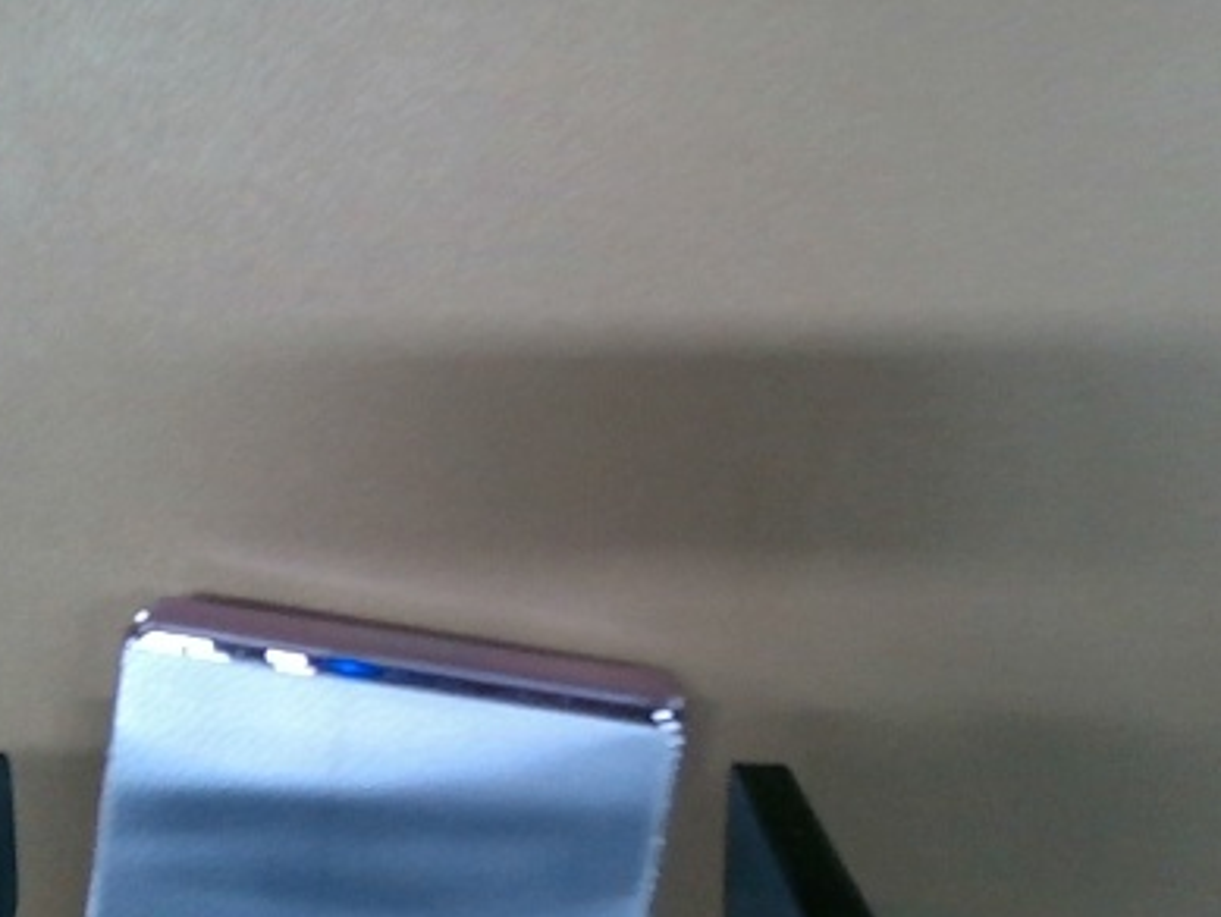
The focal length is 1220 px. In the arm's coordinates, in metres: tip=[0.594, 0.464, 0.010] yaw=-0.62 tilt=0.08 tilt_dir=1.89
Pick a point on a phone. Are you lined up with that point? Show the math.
Phone: pixel (378, 880)
Going straight down, the gripper lands at: (383, 792)
Gap right in the image: about 0.000 m
Gap up in the image: about -0.010 m
Image right, in the arm's axes = (cos(yaw), sin(yaw)) = (cos(-0.62), sin(-0.62)) = (0.814, -0.581)
Image up, in the arm's axes = (-sin(yaw), cos(yaw)) = (0.581, 0.814)
Move = gap right * image right + gap up * image up = 0.000 * (0.814, -0.581) + (-0.010) * (0.581, 0.814) = (-0.006, -0.008) m
Goal = tip + move = (0.594, 0.464) + (-0.006, -0.008) = (0.588, 0.456) m
Distance to move = sqrt((-0.006)^2 + (-0.008)^2) = 0.010 m
Lined up (within 0.02 m)? 0.010 < 0.02, so yes
